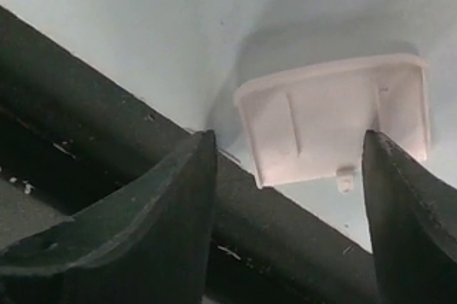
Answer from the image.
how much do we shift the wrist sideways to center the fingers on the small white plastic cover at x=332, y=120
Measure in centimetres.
1.2 cm right

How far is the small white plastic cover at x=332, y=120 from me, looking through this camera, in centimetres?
roughly 15.0 cm

